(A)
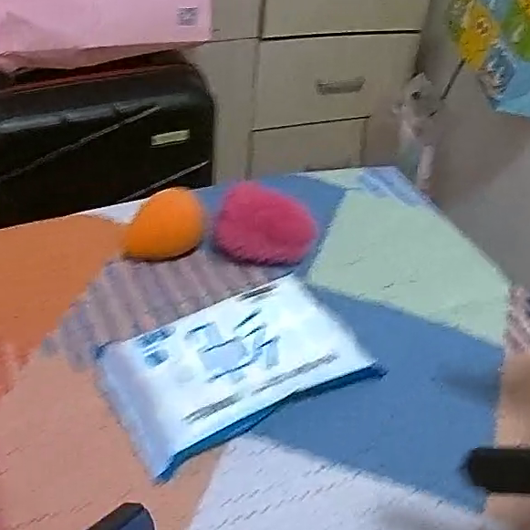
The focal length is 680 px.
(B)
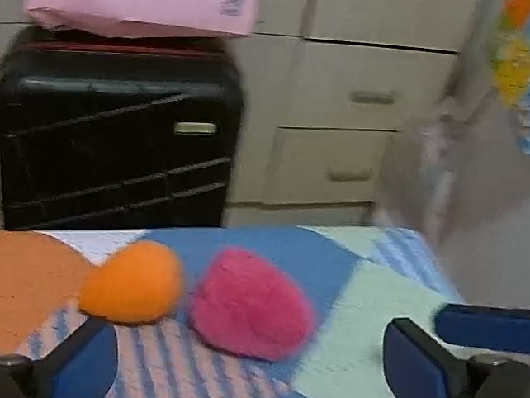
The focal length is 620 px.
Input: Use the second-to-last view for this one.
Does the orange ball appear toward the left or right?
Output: left
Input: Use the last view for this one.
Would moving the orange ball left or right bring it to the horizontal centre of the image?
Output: right
